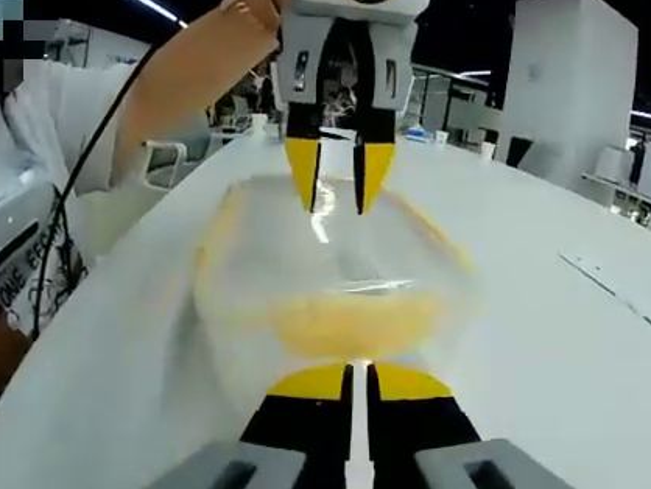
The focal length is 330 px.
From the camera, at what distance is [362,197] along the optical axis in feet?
0.69

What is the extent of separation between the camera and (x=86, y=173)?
0.970ft

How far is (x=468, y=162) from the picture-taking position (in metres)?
1.16

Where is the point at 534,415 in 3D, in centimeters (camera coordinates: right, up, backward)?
(12.4, -10.9, -15.2)

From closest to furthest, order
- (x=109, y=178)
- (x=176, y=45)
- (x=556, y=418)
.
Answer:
(x=556, y=418) < (x=176, y=45) < (x=109, y=178)

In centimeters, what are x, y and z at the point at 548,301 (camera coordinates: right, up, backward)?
(22.4, -6.2, -27.4)

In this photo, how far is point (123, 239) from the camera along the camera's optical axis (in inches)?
12.67

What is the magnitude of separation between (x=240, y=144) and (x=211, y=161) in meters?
0.32

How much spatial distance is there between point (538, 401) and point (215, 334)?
0.22m

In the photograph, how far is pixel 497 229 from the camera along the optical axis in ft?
1.52

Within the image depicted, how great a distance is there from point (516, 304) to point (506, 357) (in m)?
0.09

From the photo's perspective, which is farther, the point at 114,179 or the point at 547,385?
the point at 114,179

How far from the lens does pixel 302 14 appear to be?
16.3 cm

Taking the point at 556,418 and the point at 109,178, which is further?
the point at 109,178

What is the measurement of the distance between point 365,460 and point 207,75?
309 mm

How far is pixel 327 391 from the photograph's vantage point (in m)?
0.09

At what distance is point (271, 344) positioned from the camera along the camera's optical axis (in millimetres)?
210

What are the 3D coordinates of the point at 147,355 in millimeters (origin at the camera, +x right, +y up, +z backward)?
(-116, -72, -181)

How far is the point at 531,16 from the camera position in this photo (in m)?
2.29

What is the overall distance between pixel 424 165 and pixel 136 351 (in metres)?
0.93

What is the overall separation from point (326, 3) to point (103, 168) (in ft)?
0.98

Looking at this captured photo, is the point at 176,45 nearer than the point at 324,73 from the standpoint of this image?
No

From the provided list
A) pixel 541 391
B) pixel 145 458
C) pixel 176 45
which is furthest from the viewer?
pixel 176 45
